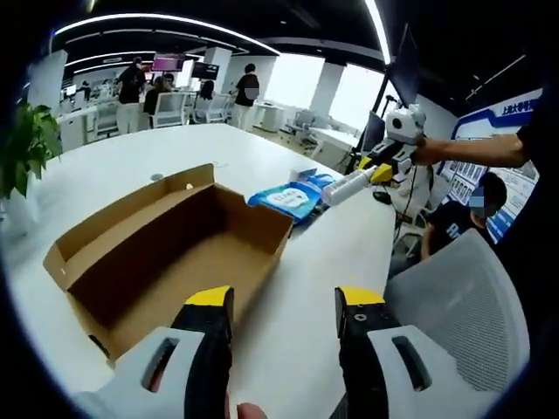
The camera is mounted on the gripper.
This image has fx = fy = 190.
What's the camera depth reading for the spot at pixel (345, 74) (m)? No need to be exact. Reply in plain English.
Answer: Around 3.8 m.
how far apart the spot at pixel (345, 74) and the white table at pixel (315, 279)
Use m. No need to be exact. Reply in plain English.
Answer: That's roughly 5.3 m.
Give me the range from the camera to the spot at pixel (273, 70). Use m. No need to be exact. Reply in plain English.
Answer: 4.7 m from the camera.
